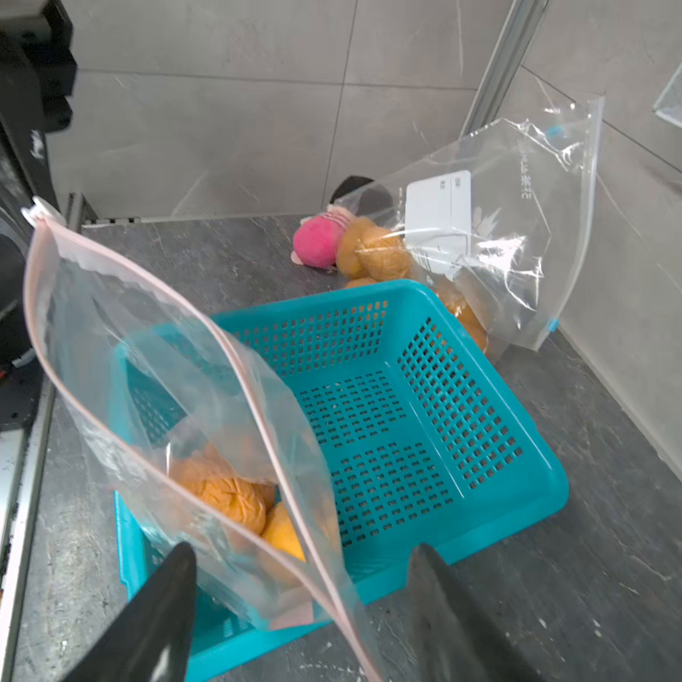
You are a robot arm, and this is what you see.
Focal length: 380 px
What planar nudge makes the fingers point straight at the bag @ 478,221? A rough figure will do. Write numbers in words.
Answer:
nineteen centimetres to the right and one centimetre up
How far ahead along the tool axis is the bag @ 478,221 from the TCP? A rough figure will do. Write numbers in words.
Answer:
thirty-eight centimetres
